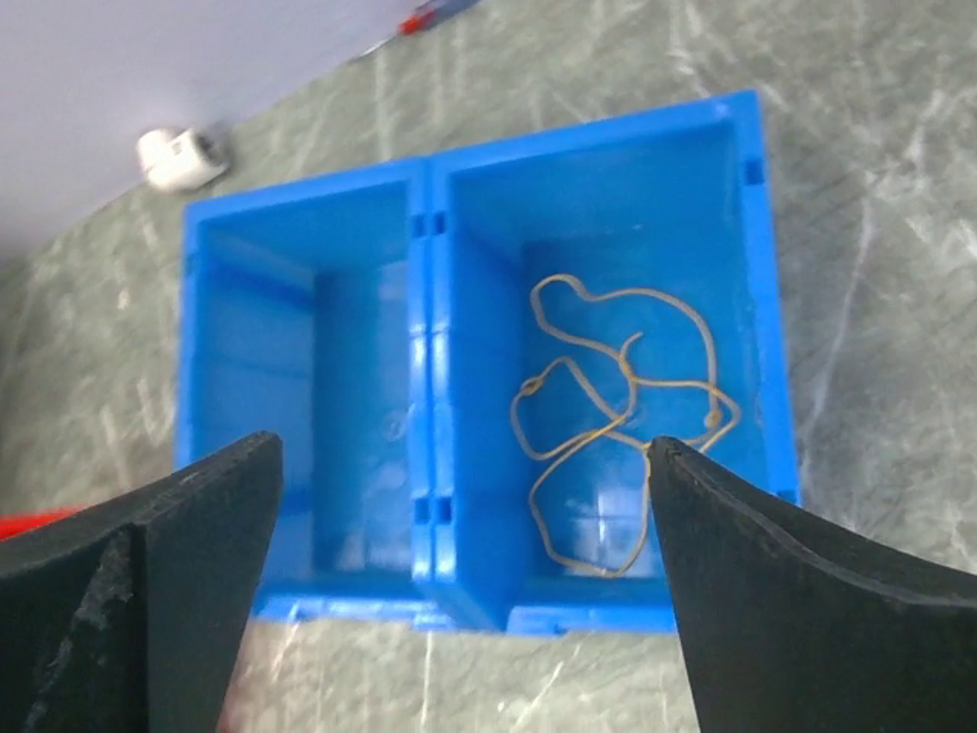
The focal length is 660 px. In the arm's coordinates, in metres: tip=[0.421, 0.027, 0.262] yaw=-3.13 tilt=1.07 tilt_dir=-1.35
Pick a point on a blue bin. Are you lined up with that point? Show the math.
Blue bin: pixel (365, 342)
Going straight down, the gripper lands at: (636, 464)
Offset right in the image ≈ -0.177 m
Offset up in the image ≈ 0.081 m
Image right, in the arm's axes = (cos(yaw), sin(yaw)) = (cos(-3.13), sin(-3.13)) = (-1.000, -0.012)
Image up, in the arm's axes = (-sin(yaw), cos(yaw)) = (0.012, -1.000)
Move = offset right · image right + offset up · image up = -0.177 · (-1.000, -0.012) + 0.081 · (0.012, -1.000) = (0.178, -0.079) m
New position = tip + move = (0.421, 0.027) + (0.178, -0.079) = (0.599, -0.052) m
Distance to move = √(0.178² + (-0.079)²) = 0.195 m
Lined up (within 0.02 m)? 0.195 ≥ 0.02, so no
